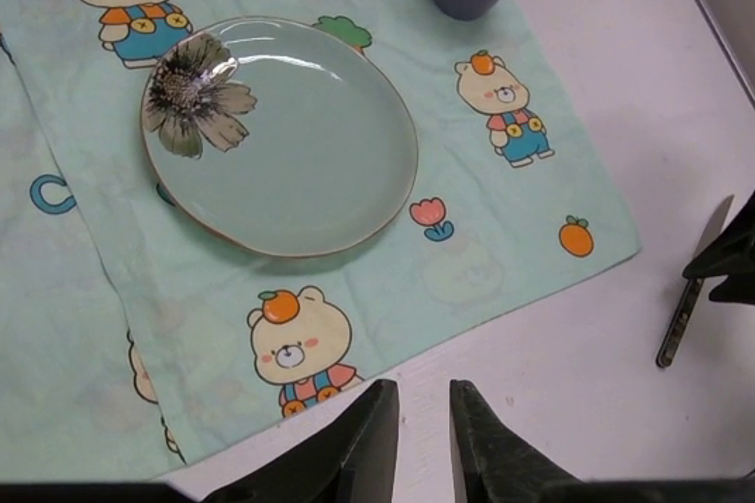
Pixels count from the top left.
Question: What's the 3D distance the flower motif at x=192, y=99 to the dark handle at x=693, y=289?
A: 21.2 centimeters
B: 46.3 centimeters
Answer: B

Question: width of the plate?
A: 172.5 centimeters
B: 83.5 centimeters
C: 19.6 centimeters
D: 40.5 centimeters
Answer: C

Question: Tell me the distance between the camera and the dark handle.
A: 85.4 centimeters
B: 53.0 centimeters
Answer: B

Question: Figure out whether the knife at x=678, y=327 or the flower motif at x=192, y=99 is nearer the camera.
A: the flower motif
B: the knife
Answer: A

